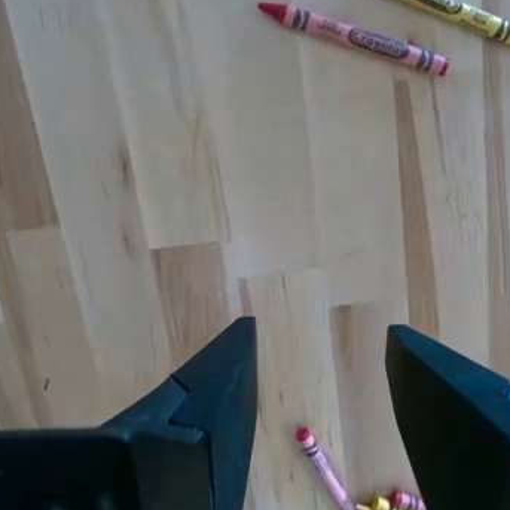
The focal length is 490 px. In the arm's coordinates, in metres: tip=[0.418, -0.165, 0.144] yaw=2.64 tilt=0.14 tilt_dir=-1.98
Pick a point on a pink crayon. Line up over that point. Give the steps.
Pink crayon: at (295, 18)
Spot straight below the gripper: (312, 234)
Gap right in the image ≈ -0.010 m
Gap up in the image ≈ 0.104 m
Image right, in the arm's axes = (cos(yaw), sin(yaw)) = (cos(2.64), sin(2.64)) = (-0.877, 0.481)
Image up, in the arm's axes = (-sin(yaw), cos(yaw)) = (-0.481, -0.877)
Move = gap right · image right + gap up · image up = -0.010 · (-0.877, 0.481) + 0.104 · (-0.481, -0.877) = (-0.041, -0.096) m
Goal = tip + move = (0.418, -0.165) + (-0.041, -0.096) = (0.377, -0.261) m
Length of the move = √((-0.041)² + (-0.096)²) = 0.104 m
Lined up already (within 0.02 m)? 0.104 ≥ 0.02, so no
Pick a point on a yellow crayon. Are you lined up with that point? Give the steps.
Yellow crayon: at (479, 20)
Spot straight below the gripper: (312, 234)
Gap right in the image ≈ 0.077 m
Gap up in the image ≈ 0.104 m
Image right, in the arm's axes = (cos(yaw), sin(yaw)) = (cos(2.64), sin(2.64)) = (-0.877, 0.481)
Image up, in the arm's axes = (-sin(yaw), cos(yaw)) = (-0.481, -0.877)
Move = gap right · image right + gap up · image up = 0.077 · (-0.877, 0.481) + 0.104 · (-0.481, -0.877) = (-0.118, -0.054) m
Goal = tip + move = (0.418, -0.165) + (-0.118, -0.054) = (0.300, -0.219) m
Length of the move = √((-0.118)² + (-0.054)²) = 0.130 m
Lined up (within 0.02 m)? 0.130 ≥ 0.02, so no
